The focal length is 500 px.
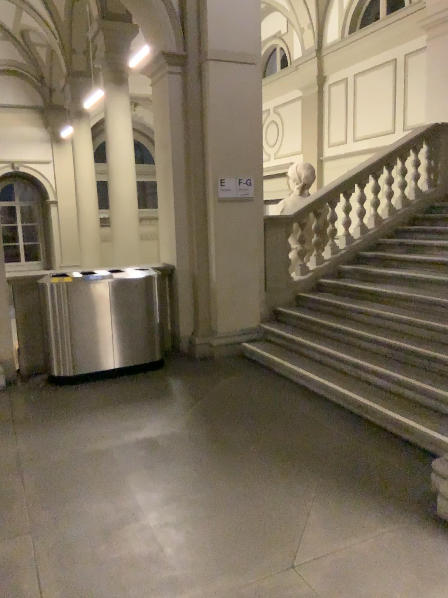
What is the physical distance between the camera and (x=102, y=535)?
8.00ft

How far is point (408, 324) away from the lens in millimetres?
4531

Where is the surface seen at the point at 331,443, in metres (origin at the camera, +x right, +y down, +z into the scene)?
(0.72, 1.01, 3.32)

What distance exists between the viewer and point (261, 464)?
3.08 metres

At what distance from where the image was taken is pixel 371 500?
2.67 meters

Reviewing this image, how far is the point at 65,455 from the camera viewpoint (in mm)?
3260

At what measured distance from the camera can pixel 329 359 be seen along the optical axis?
182 inches

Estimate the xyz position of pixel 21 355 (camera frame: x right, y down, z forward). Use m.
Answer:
(-2.02, 0.63, 5.00)

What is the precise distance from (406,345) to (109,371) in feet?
9.07

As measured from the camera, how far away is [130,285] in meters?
4.88

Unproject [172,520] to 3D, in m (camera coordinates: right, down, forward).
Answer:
(-0.26, 1.16, 2.53)

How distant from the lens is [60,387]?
4.59m

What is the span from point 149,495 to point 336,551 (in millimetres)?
1053

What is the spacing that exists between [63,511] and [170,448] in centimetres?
85

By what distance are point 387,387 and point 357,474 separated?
1.10 meters

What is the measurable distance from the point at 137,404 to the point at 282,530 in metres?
1.99

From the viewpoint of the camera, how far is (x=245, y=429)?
359cm

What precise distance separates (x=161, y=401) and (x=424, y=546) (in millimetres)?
2392
